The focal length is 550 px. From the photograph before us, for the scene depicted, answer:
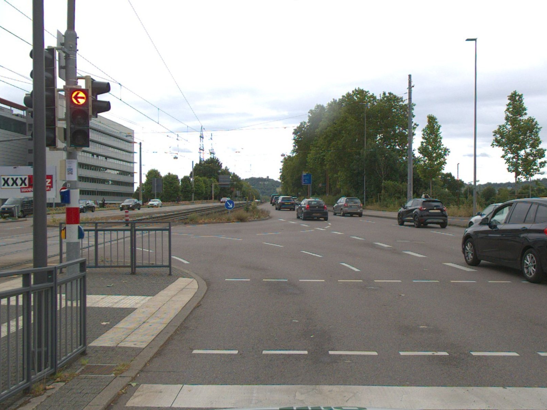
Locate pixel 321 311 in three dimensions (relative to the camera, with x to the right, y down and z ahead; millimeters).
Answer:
(676, 1444, 7829)

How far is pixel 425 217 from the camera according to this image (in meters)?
29.5

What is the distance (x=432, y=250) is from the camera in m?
16.8

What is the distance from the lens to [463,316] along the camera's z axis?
24.5ft

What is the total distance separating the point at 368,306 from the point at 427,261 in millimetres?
6343

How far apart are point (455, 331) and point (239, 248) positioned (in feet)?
36.8

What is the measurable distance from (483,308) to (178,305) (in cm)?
444

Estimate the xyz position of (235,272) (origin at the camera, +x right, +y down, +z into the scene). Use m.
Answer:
(-0.80, 1.37, 11.71)

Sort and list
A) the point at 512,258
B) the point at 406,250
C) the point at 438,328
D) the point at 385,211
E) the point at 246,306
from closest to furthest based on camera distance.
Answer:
1. the point at 438,328
2. the point at 246,306
3. the point at 512,258
4. the point at 406,250
5. the point at 385,211

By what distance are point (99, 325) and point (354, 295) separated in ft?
13.7

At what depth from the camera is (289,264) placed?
13.3 m

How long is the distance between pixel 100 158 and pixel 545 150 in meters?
33.7

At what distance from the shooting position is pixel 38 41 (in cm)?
488

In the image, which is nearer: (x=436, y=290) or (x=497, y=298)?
(x=497, y=298)

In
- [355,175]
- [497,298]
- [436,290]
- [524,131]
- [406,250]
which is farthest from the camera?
[355,175]

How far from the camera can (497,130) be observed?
35.6 meters

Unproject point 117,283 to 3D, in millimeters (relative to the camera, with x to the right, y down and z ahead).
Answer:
(-2767, 1330, 9890)

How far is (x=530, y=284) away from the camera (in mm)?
10178

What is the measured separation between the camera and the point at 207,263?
1315 centimetres

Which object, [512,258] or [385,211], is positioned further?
[385,211]

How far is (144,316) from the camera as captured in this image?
7213 millimetres

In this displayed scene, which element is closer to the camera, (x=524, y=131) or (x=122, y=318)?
(x=122, y=318)

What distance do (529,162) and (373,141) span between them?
34.8 m
